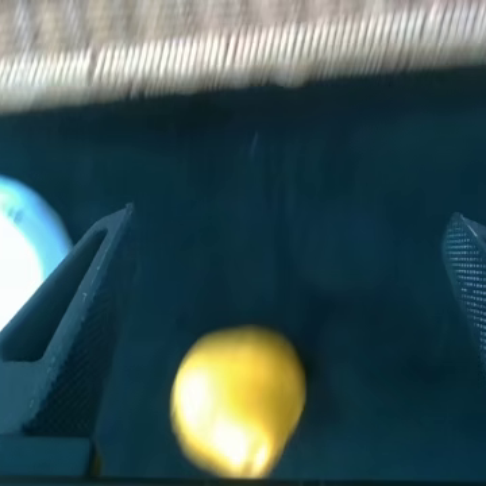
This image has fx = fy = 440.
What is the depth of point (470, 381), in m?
0.26
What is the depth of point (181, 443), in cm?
28.9
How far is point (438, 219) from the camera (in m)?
0.24
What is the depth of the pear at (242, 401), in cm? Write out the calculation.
Actual size: about 6.9 cm
Opposite edges: (175, 375), (297, 424)
Size in the image = sqrt((297 - 175)^2 + (424 - 375)^2) = 131 px
Depth = focal length * actual size / size in the image = 440 * 6.9 / 131 = 23.2 cm
